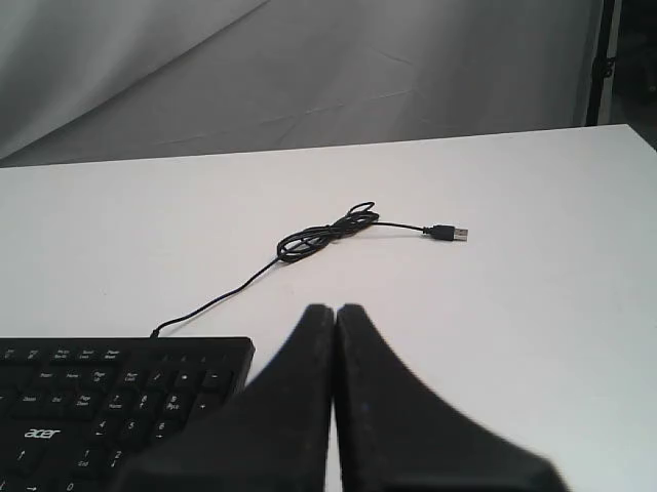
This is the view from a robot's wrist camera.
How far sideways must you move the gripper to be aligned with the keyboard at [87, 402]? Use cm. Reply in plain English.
15.2 cm left, roughly.
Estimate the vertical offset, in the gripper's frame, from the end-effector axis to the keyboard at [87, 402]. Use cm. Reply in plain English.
Moving 14.5 cm down aligns it.
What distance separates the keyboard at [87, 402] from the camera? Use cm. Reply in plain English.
32.5 cm, roughly.
